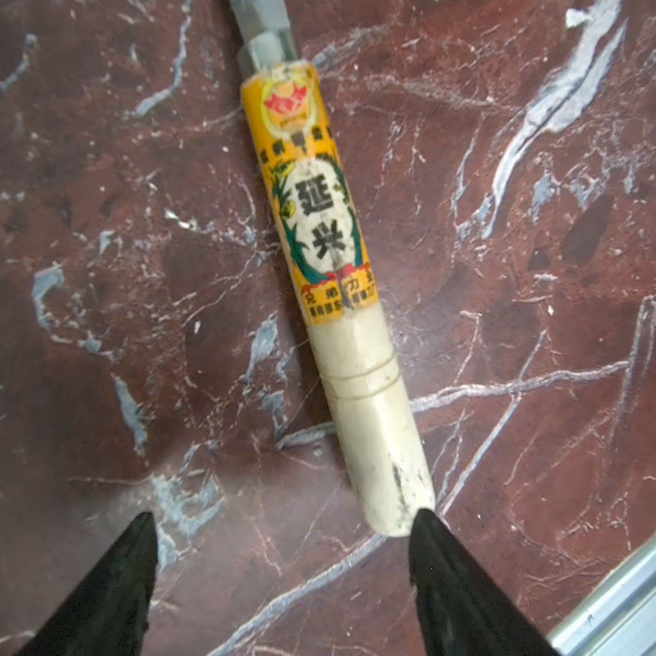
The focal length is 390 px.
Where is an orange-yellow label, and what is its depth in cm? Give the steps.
Position in the image: (310, 198)
Edge pixels: (271, 202), (345, 181)
Span in the image = sqrt((345 - 271)**2 + (202 - 181)**2) = 77 px
True span ~ 2.1 cm
Distance from the camera = focal length * true span / span in the image = 390 * 2.1 / 77 = 10.6 cm
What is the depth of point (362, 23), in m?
0.121
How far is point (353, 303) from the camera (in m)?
0.107
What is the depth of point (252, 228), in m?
0.121
